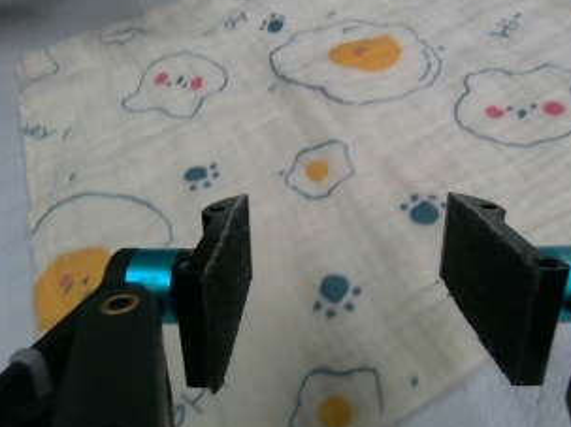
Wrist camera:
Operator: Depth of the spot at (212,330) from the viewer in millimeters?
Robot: 74
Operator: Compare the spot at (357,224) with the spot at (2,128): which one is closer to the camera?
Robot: spot at (357,224)
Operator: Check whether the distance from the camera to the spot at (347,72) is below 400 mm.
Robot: yes
